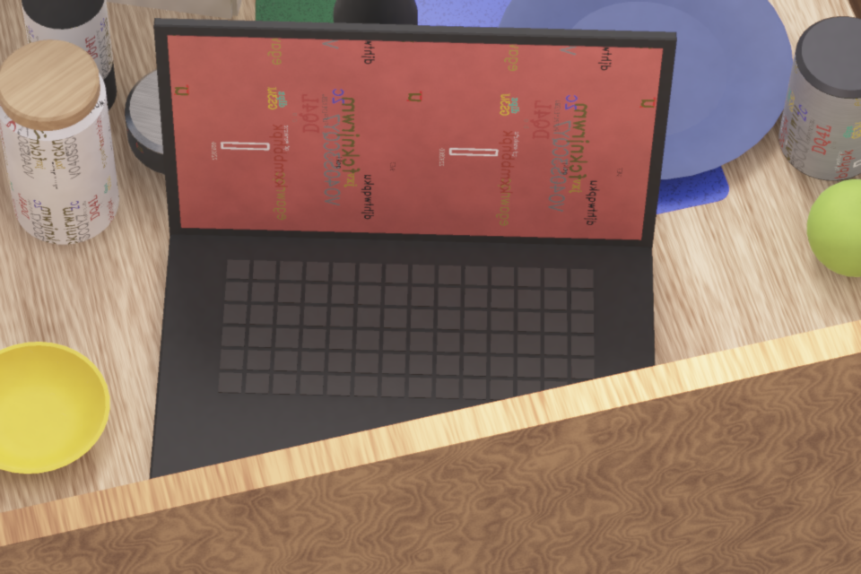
From the camera, how far is the bowl at column 48, row 406?
2.05 m.
How far is the jar at column 57, row 142 away from the laptop at column 397, row 223?
0.26 m.
Find the depth of the jar at column 57, row 142.
2.01 m.
